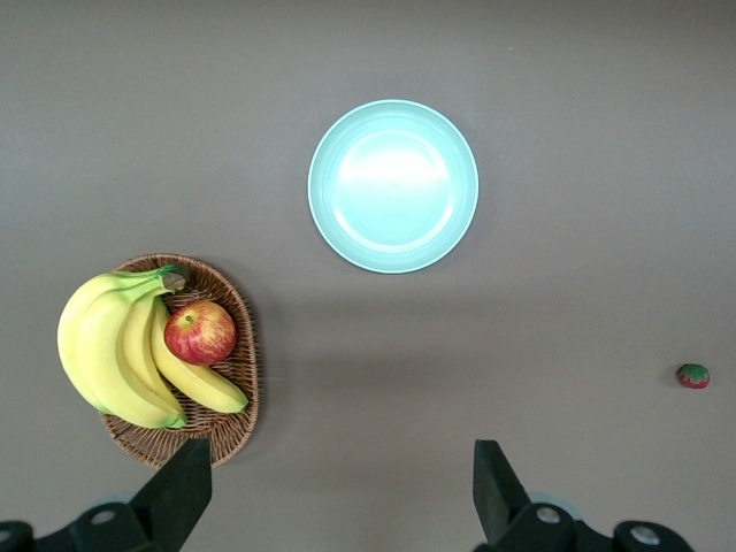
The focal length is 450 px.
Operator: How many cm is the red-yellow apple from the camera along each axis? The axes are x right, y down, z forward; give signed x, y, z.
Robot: -19.0, 5.5, 49.4
